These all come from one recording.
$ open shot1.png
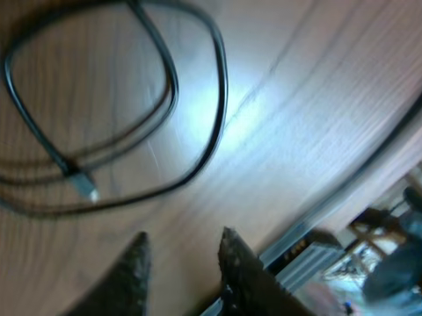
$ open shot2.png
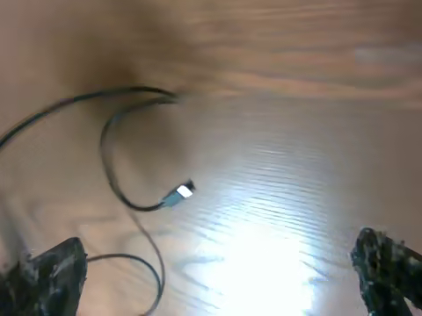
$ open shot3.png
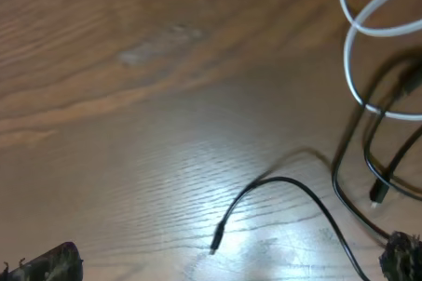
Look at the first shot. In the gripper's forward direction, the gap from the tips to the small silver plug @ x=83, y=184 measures 0.103 m.
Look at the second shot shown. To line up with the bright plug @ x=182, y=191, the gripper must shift left.
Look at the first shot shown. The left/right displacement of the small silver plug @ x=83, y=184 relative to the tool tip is 0.068 m left.
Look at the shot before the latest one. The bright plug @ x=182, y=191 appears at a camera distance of 0.354 m.
